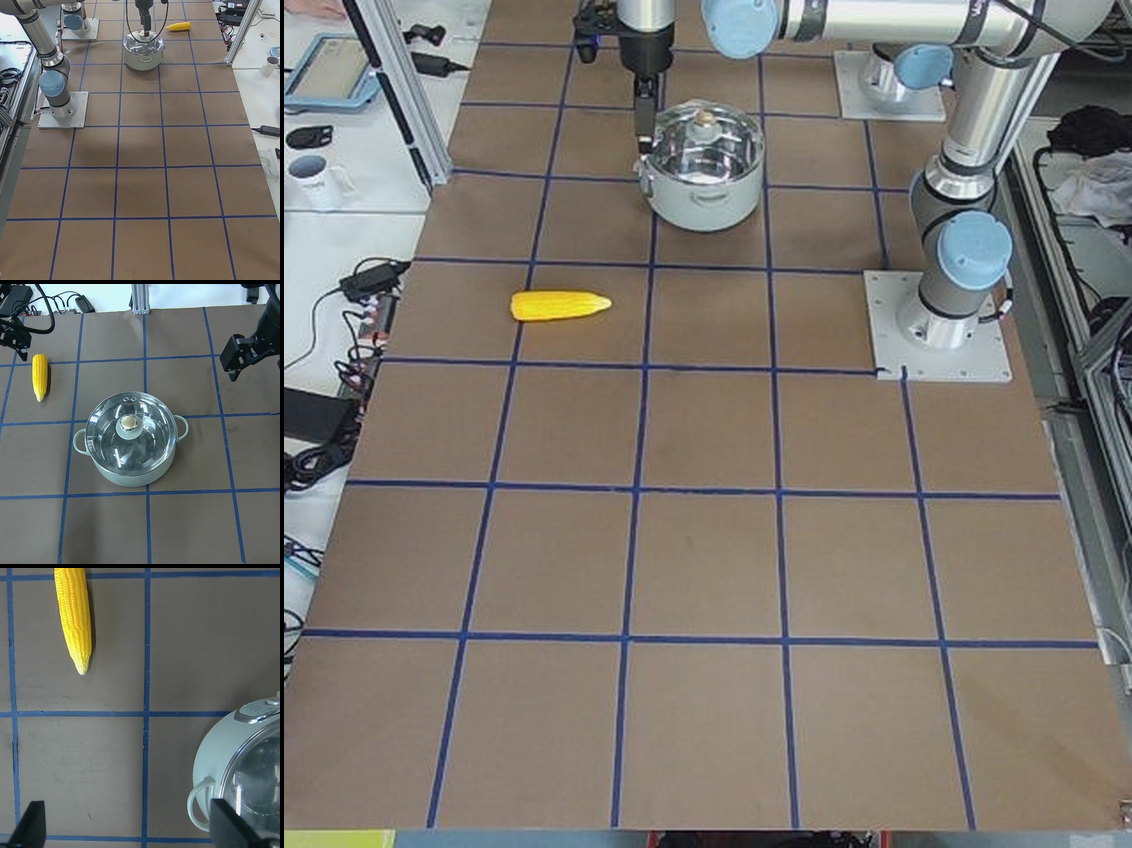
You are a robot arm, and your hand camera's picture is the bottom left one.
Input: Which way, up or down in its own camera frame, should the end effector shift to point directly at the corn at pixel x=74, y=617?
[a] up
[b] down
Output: a
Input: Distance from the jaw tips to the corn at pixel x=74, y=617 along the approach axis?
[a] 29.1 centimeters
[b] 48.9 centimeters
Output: a
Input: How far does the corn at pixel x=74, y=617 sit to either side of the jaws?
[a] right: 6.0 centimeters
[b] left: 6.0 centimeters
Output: b
